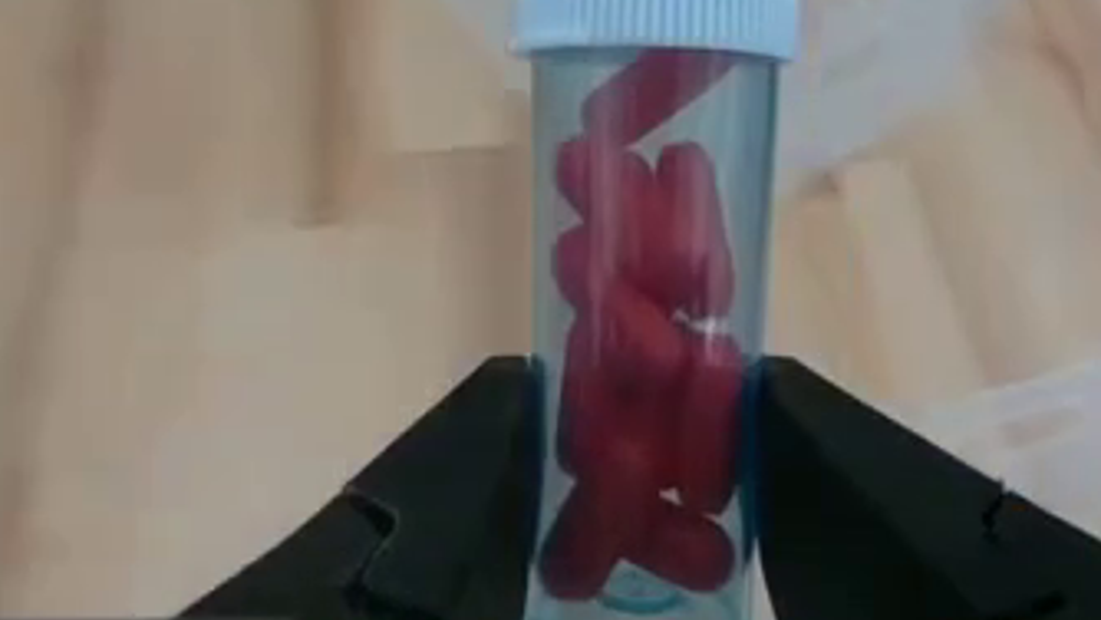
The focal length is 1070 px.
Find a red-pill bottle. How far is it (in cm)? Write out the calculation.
Position in the image: (657, 44)
Opposite edges: (535, 323), (763, 323)
Size in pixels = 763 − 535 = 228 px
True size ≈ 2.2 cm
Depth = focal length × true size ÷ size in pixels = 1070 × 2.2 ÷ 228 = 10.3 cm
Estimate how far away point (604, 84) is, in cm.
9.8
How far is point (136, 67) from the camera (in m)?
0.36
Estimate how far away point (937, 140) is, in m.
0.34
